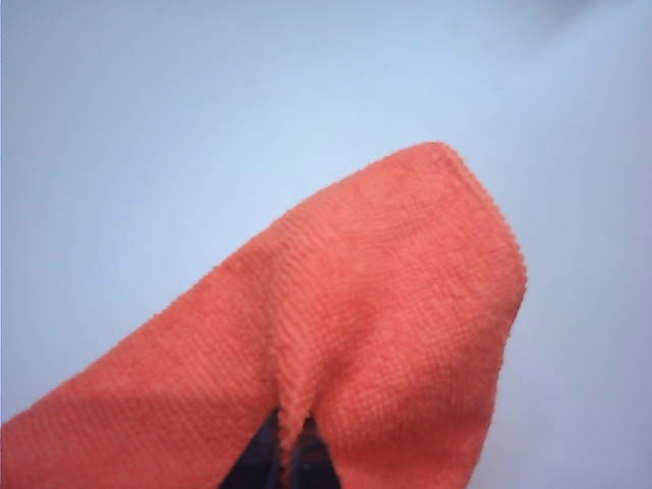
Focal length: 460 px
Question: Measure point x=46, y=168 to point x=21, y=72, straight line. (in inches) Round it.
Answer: Straight-line distance, point x=46, y=168 to point x=21, y=72: 3 inches.

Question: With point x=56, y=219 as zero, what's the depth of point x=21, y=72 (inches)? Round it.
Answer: Relative to point x=56, y=219, point x=21, y=72 is further back by 2 inches.

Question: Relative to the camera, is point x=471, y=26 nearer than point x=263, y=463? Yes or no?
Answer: No.

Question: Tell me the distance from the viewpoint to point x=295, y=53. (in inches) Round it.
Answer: Point x=295, y=53 sits 13 inches from the camera.

